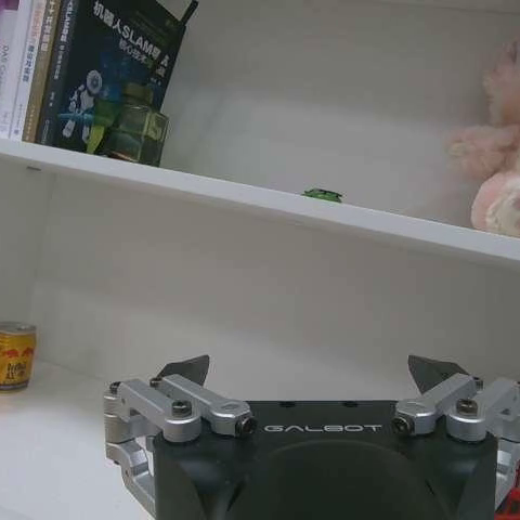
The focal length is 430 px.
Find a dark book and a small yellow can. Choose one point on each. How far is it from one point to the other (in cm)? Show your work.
Dark book: pixel (114, 43), depth ≈ 58.0 cm
Small yellow can: pixel (12, 341), depth ≈ 59.8 cm
Difference in the image plane ≈ 43.8 cm
Depth difference = 59.8 - 58.0 = 1.8 cm
Straight-line distance = √(difference in the image plane² + depth difference²) = √(43.8² + 1.8²) = 43.8 cm
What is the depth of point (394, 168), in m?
0.611
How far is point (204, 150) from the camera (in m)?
0.680
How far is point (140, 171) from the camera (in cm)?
43.8
